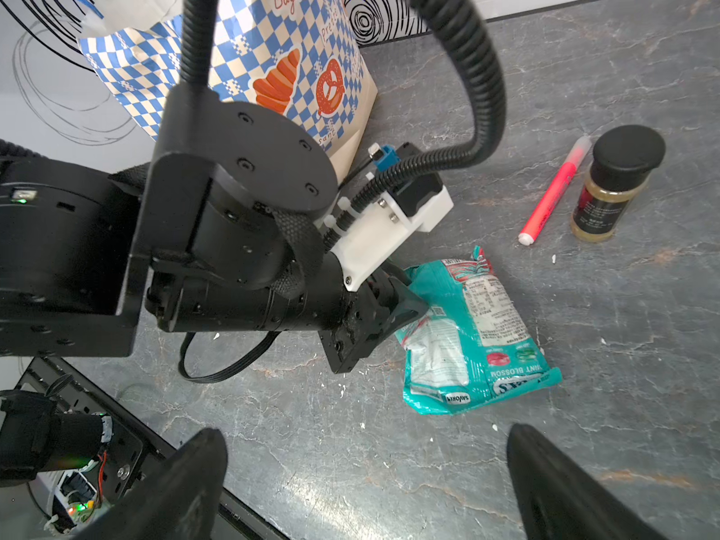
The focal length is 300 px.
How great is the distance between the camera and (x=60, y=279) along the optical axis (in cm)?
11.6

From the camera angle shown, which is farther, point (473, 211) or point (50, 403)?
point (50, 403)

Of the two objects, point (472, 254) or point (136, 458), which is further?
point (136, 458)

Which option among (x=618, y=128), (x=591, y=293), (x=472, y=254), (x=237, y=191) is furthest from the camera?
(x=472, y=254)

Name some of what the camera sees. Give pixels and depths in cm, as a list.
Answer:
- paper bag (317,56): 28.8 cm

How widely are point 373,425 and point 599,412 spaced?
19.6cm

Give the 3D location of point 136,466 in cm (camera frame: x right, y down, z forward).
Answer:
(-28.6, 23.6, 39.4)

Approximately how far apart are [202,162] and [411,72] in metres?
0.51

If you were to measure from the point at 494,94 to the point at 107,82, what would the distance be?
1.284 ft

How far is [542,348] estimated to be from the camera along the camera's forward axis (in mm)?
274

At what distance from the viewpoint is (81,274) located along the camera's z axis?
0.401 ft

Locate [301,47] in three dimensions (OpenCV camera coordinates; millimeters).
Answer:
(-52, -186, 268)

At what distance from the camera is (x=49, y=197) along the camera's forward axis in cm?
12.5

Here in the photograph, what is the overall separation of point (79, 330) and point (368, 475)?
26.1cm

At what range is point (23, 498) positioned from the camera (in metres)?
0.46

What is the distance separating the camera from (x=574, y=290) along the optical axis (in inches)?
11.12

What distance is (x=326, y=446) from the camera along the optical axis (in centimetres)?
31.7

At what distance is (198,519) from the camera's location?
0.08m
